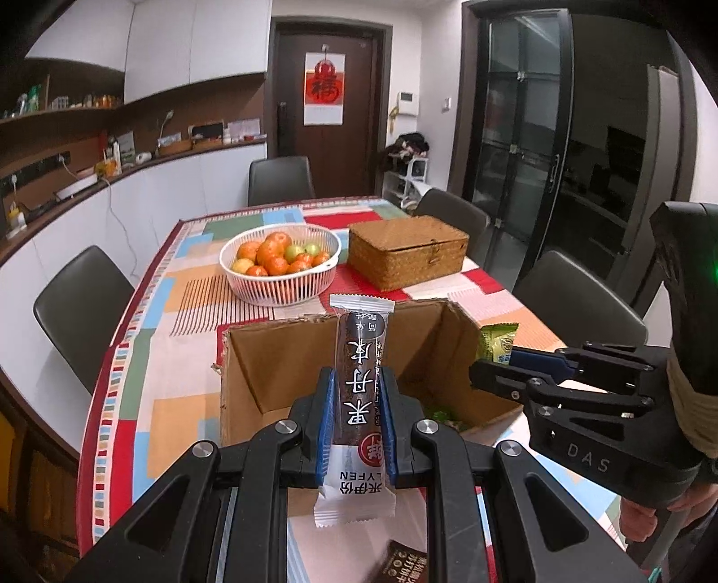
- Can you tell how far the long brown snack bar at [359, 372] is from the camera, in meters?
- In camera coordinates, the long brown snack bar at [359, 372] has a depth of 0.115 m.
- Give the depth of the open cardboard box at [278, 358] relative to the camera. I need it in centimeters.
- The camera is separated from the open cardboard box at [278, 358] by 26.8 cm.
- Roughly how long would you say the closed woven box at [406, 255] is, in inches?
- The length of the closed woven box at [406, 255] is about 11.3 in.
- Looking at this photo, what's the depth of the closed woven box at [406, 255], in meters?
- The closed woven box at [406, 255] is at a depth of 0.531 m.
